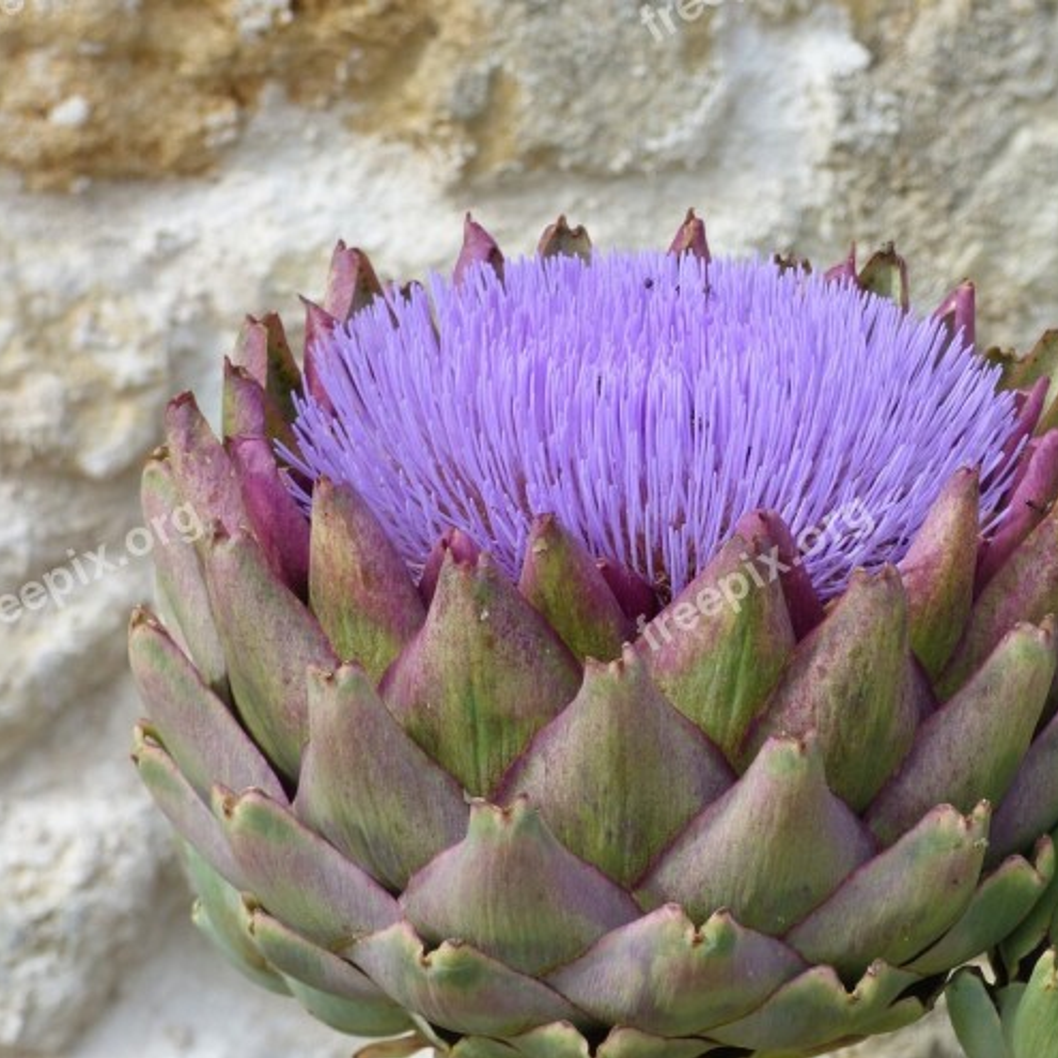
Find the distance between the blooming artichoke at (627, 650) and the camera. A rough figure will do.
I'd say 34cm.
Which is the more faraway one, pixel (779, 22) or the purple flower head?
I think pixel (779, 22).
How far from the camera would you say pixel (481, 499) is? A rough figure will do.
I'd estimate 38cm.
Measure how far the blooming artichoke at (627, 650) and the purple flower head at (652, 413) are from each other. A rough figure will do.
Best guess: 5cm.
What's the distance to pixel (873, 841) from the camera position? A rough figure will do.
I'd say 36cm.
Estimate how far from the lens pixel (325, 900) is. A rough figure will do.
Looks like 35cm.
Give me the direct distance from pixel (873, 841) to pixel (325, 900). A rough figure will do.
Approximately 7cm.
